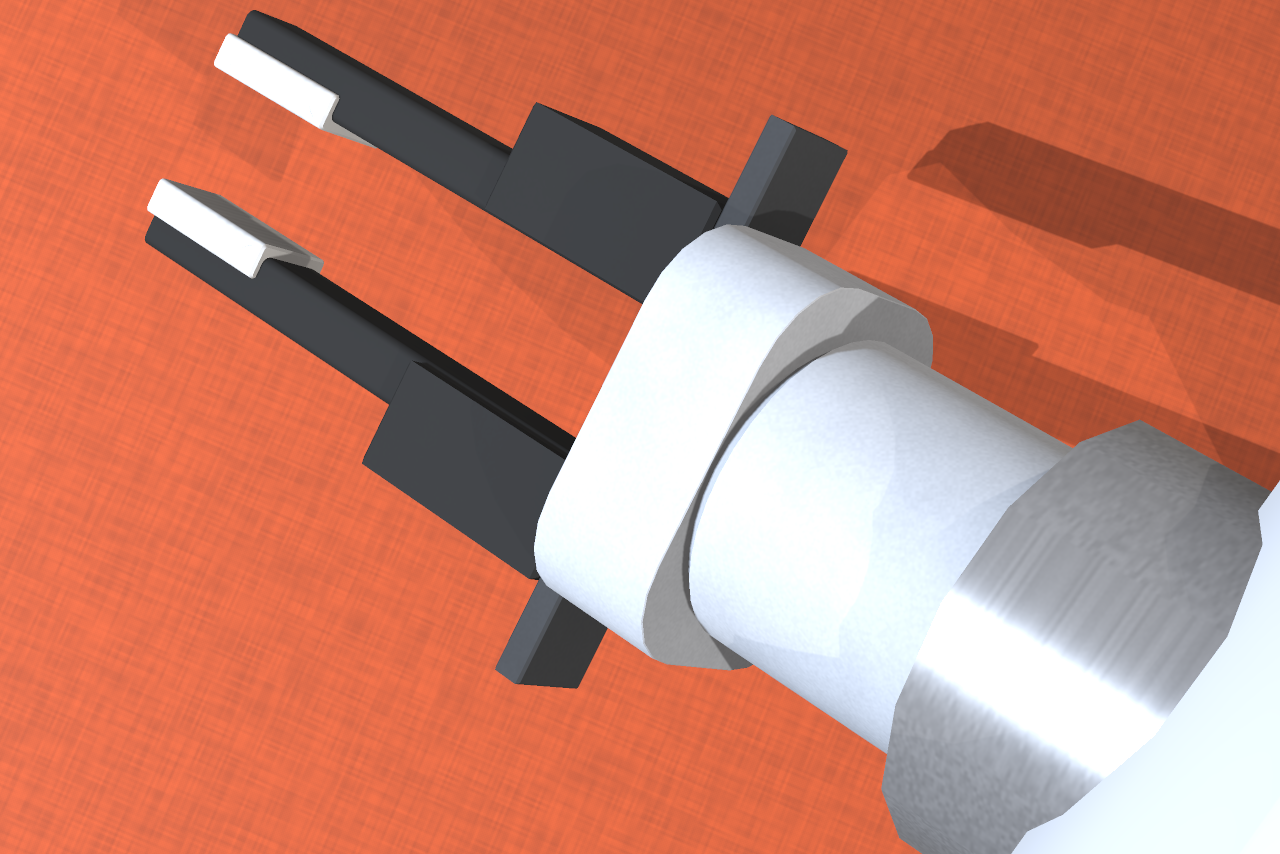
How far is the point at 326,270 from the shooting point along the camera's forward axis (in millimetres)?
656

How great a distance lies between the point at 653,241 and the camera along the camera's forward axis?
0.451 meters

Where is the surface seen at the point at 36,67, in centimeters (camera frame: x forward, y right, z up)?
(66.3, -15.2, 9.1)

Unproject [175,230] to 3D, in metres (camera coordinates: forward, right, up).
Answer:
(0.516, -0.091, 0.039)

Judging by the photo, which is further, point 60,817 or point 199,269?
point 60,817

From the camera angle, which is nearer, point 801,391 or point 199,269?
point 801,391

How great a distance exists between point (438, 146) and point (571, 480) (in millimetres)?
82

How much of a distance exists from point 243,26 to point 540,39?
163mm

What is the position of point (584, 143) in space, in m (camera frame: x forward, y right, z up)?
(0.462, -0.010, 0.050)

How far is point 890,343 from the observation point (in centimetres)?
44.5

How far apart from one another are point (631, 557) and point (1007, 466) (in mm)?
64

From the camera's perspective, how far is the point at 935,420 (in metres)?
0.412

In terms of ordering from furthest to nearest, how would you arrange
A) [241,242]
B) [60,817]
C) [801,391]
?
[60,817]
[241,242]
[801,391]

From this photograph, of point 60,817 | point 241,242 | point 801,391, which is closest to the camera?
point 801,391

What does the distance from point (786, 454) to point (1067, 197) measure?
0.887 feet

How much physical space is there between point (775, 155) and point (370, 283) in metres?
0.233

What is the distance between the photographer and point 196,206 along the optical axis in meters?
0.512

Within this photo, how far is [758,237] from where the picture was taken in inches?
17.22

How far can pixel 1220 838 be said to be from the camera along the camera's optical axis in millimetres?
343

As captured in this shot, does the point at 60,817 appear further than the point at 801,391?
Yes

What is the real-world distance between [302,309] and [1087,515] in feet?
0.574

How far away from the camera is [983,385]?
0.654 meters

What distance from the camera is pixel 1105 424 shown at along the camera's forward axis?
0.653m
